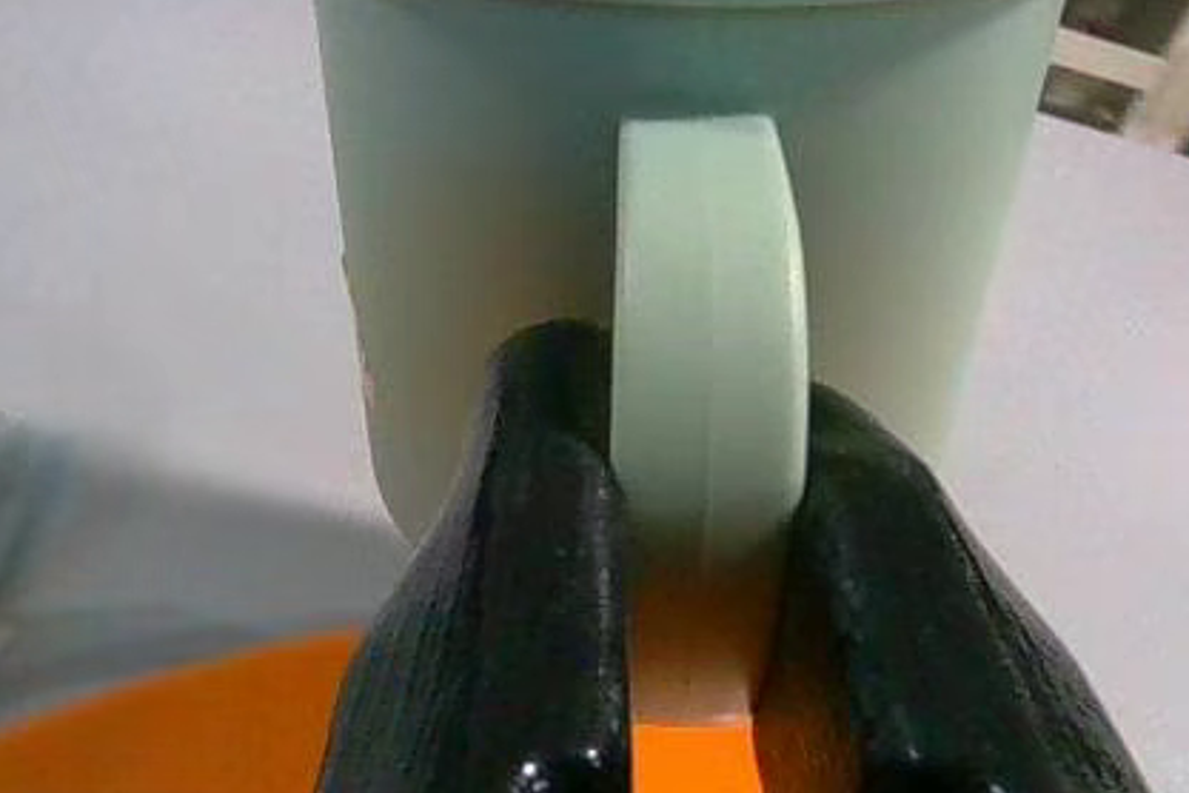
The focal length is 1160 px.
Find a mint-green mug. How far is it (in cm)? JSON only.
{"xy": [685, 67], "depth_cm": 9.6}
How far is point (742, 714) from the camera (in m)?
0.081
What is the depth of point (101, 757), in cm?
15.1
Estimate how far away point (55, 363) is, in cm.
23.4
